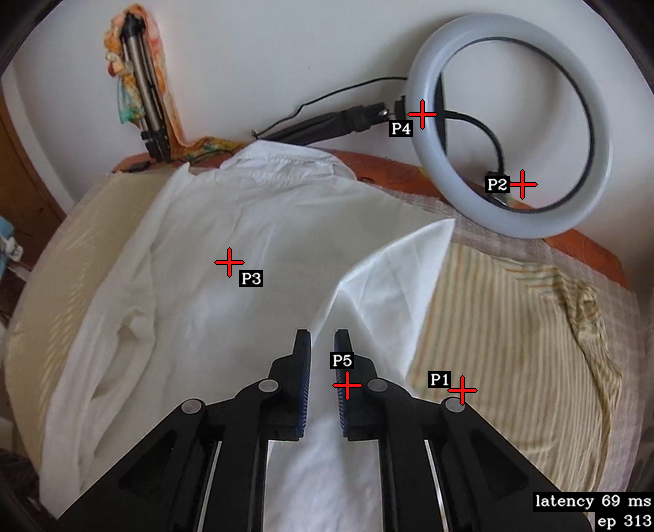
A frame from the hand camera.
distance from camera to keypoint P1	15.3 cm
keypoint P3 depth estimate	21.7 cm
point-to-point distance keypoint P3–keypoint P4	23.6 cm
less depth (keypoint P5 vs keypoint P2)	keypoint P5
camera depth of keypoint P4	20.1 cm
